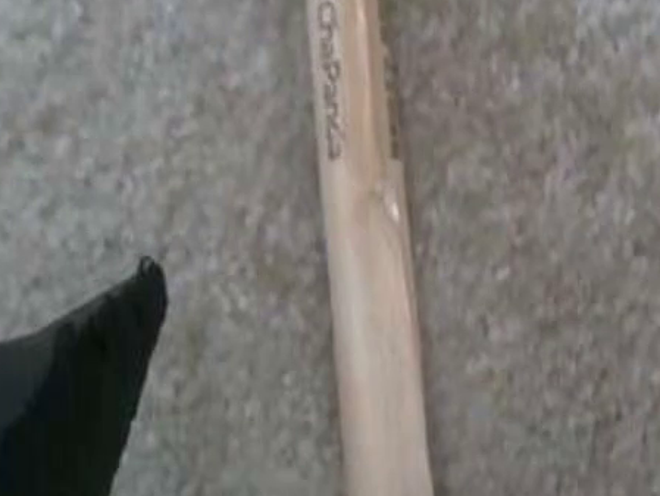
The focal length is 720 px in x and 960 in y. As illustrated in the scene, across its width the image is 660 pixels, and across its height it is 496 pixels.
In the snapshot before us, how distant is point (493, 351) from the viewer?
13.4cm

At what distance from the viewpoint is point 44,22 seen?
0.490 ft

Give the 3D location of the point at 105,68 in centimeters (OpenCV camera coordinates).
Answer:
(-4.4, -2.7, 14.7)

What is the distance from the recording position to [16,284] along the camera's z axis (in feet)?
0.462

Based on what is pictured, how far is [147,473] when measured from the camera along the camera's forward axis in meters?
0.134

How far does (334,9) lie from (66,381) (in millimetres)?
69

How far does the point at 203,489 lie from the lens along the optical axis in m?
0.133

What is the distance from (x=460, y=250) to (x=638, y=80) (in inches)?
1.84

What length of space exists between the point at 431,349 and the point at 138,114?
0.067 metres

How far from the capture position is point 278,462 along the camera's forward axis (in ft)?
0.436

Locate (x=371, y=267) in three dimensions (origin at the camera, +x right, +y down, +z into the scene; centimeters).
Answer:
(0.8, 0.3, 12.7)

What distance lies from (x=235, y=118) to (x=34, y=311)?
1.84 inches

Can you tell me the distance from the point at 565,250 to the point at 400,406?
0.042m

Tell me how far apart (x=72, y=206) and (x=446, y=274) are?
0.073 m

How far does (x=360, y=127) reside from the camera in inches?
5.12

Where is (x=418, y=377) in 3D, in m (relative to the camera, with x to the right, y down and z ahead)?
(0.016, 0.017, 0.126)

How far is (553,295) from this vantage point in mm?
135

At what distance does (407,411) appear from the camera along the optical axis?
124 millimetres
